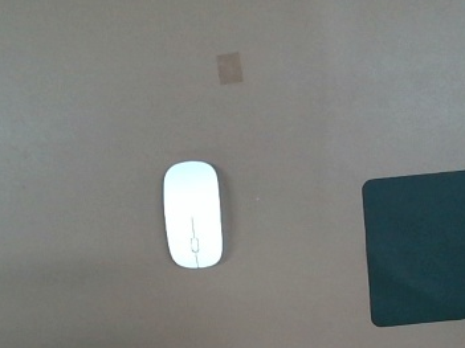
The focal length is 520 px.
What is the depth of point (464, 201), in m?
0.544
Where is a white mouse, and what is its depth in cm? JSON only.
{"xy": [191, 184], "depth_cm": 53.7}
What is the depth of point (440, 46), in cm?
51.6
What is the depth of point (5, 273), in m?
0.562
